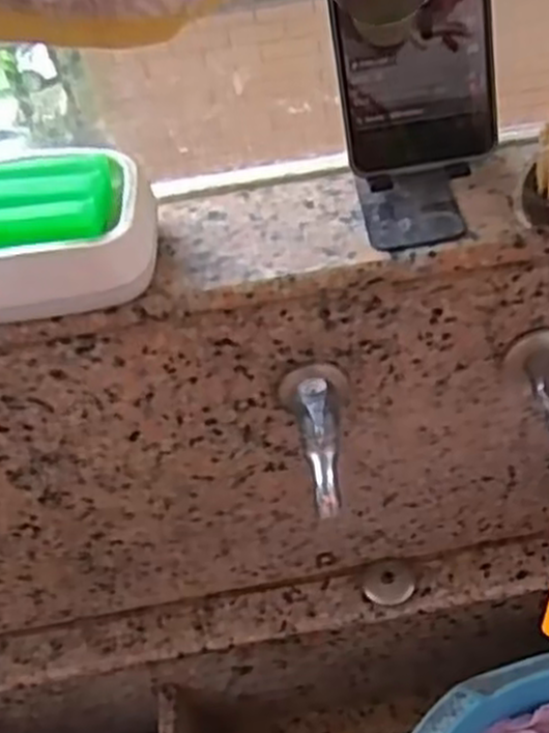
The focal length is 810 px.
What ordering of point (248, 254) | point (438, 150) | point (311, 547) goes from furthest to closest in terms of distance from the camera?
1. point (311, 547)
2. point (248, 254)
3. point (438, 150)

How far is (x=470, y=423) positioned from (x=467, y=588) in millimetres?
180

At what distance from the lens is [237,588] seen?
2.315 ft

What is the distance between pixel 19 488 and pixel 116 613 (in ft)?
0.616

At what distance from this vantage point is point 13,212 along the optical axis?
1.450ft

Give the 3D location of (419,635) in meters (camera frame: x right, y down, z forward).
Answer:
(0.138, 0.258, 0.736)

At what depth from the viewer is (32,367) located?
1.658 ft

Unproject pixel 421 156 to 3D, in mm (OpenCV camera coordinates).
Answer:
(77, -104, 436)

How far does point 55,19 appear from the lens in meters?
0.403

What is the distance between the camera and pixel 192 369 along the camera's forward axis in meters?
0.518

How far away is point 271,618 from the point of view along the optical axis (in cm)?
67.6

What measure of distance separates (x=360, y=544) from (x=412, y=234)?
302 mm

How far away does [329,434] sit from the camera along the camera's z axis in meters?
0.484

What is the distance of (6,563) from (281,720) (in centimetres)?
36.0

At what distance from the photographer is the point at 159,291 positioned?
18.65 inches

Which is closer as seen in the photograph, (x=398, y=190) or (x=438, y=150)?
(x=438, y=150)

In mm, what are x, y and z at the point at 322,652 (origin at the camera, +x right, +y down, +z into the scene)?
(45, 275, 741)

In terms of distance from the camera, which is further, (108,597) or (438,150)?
(108,597)

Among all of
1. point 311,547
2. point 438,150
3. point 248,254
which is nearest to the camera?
point 438,150

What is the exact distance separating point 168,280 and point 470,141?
7.04 inches

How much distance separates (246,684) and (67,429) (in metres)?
0.363

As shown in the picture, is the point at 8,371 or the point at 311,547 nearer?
the point at 8,371

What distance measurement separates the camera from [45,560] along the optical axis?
0.644 m
